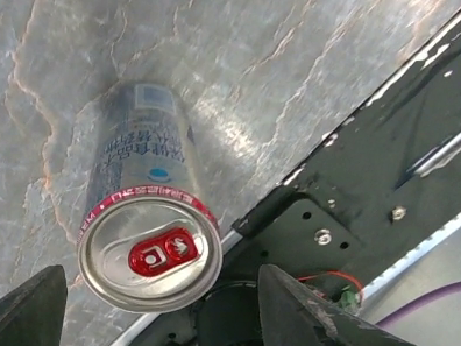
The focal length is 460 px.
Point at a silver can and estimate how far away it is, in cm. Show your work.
Position in the image: (150, 244)
Opposite edges: (87, 197), (201, 197)
Span in the image = 201 - 87 = 114 px
Actual span ~ 4.1 cm
Depth = focal length * actual span / span in the image = 460 * 4.1 / 114 = 16.5 cm
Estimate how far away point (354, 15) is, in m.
0.25
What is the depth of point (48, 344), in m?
0.12
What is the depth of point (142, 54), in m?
0.25
